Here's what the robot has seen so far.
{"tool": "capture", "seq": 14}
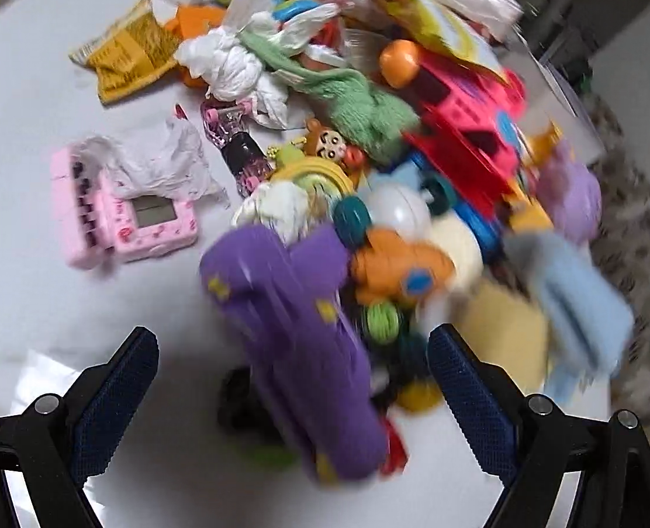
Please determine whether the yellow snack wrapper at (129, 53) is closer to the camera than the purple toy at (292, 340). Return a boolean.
False

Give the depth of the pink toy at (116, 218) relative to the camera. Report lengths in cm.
14.1 cm.

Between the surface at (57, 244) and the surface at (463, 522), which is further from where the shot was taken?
The surface at (463, 522).

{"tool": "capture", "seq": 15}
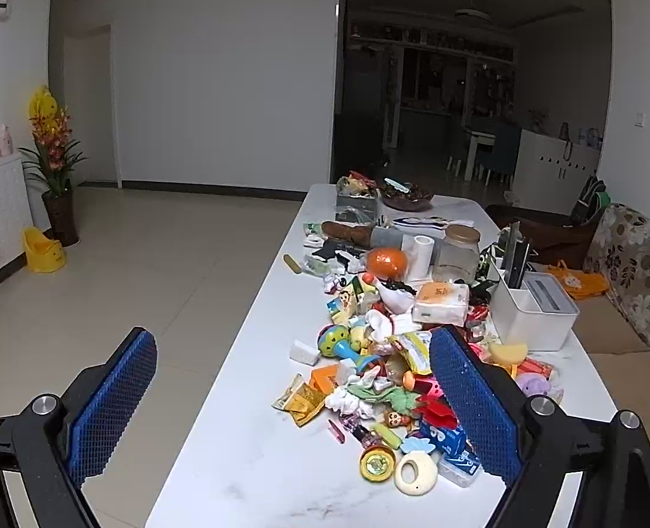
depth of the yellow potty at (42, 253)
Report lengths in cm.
197.8 cm.

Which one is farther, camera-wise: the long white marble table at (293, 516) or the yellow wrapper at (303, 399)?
The yellow wrapper.

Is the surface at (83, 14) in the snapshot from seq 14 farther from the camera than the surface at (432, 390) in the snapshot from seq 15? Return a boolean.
False

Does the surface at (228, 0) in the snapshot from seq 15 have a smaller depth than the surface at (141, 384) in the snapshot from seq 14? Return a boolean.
False

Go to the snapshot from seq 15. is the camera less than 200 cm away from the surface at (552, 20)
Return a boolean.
False

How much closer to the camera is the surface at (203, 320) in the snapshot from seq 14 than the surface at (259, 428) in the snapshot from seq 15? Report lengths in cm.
34.4 cm.

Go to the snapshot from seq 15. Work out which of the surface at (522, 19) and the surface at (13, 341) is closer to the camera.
The surface at (13, 341).

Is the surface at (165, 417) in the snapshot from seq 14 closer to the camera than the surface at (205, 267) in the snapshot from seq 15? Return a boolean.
True

